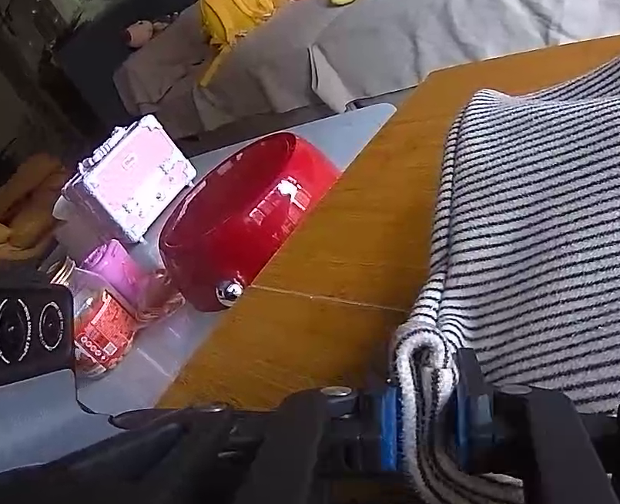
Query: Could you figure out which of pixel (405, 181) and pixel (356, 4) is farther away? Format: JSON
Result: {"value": "pixel (356, 4)"}
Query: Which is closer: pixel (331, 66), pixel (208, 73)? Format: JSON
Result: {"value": "pixel (331, 66)"}
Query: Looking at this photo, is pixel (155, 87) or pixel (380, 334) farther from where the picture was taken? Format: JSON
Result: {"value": "pixel (155, 87)"}
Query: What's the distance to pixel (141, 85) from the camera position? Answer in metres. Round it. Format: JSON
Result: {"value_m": 2.3}
